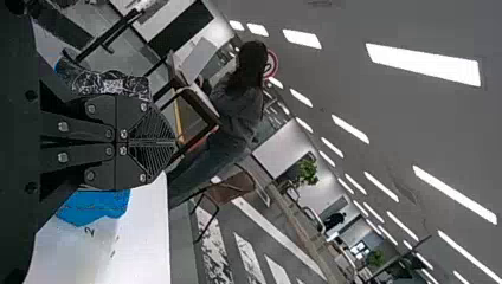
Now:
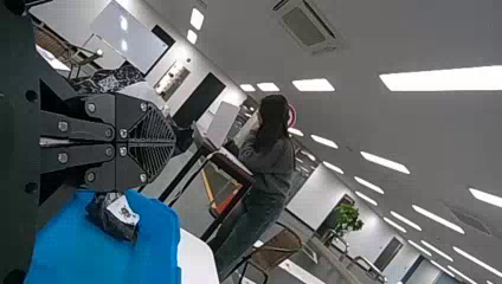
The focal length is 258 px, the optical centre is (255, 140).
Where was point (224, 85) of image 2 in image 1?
[212, 17]
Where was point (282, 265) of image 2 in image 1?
[235, 202]
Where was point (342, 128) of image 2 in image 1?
[321, 88]
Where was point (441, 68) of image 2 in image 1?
[422, 50]
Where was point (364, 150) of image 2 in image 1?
[335, 114]
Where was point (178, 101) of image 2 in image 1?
[160, 23]
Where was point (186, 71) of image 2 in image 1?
out of view
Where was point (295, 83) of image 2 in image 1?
[285, 32]
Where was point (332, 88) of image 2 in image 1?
[319, 45]
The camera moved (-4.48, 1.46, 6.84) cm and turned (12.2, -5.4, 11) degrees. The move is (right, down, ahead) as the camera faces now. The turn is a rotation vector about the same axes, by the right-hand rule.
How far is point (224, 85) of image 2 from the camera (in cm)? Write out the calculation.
In image 1: (212, 17)
Lens distortion: small
Corrected for the turn = (212, 17) rotated by (-12.2, 5.4, -11) degrees = (223, 87)
Parallax in y = 87 - 85 = 2 px, too small to triangulate
Estimated depth: about 765.5 cm
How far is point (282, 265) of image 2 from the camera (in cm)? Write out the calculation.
In image 1: (235, 202)
Lens distortion: small
Corrected for the turn = (235, 202) rotated by (-12.2, 5.4, -11) degrees = (277, 264)
Parallax in x = 277 - 282 = -5 px, too small to triangulate
Estimated depth: about 392.7 cm
